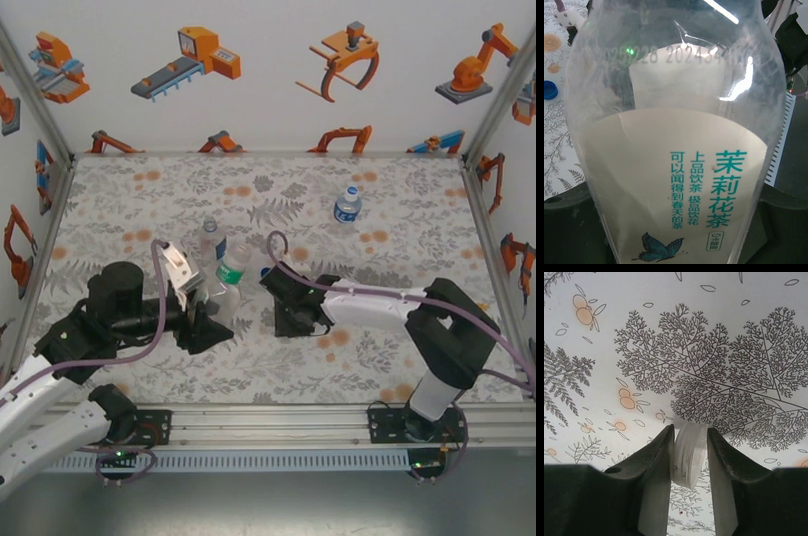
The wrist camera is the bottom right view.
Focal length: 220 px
Which is the closer of the two, the point at (592, 439) or the point at (807, 386)? the point at (807, 386)
quick q: the white cap at (687, 462) under 200 mm from the cam? Write 1 for yes and 0 for no. 1
Who's closer to the camera, the point at (796, 335) or the point at (715, 388)? the point at (796, 335)
Checking: how far is the point at (690, 411) from my camera right now? approx. 145 mm
distance from camera to the point at (697, 350)? approx. 122 mm
Where along the depth axis is the point at (706, 393), counting from the camera? approx. 134 mm
Compute the norm of the vector from the white cap at (687, 462) to the point at (690, 411). approx. 32 mm
Quick check: how far is the point at (807, 386) from the point at (715, 388)? approx. 52 mm
